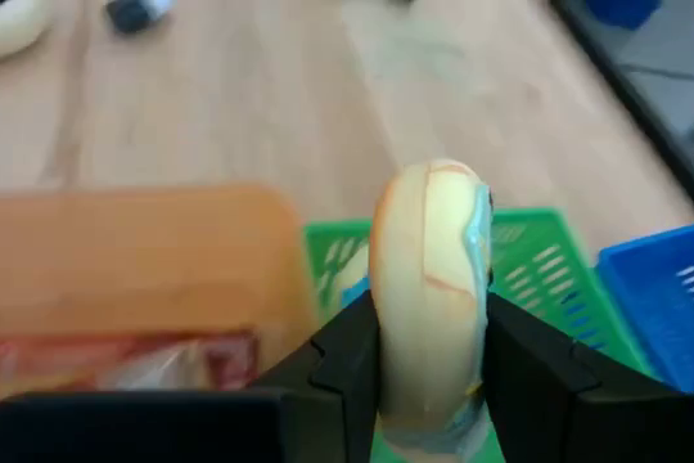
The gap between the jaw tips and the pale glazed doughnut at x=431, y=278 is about 30 mm.
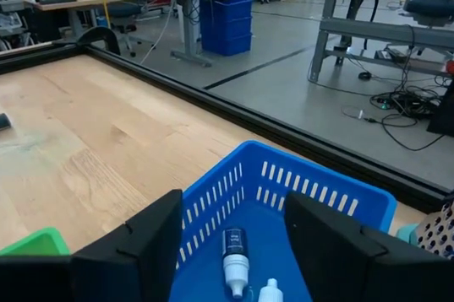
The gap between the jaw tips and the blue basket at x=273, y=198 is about 133 mm.
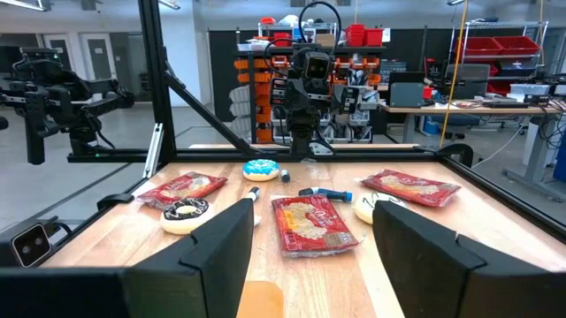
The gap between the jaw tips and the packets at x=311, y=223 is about 335 mm.
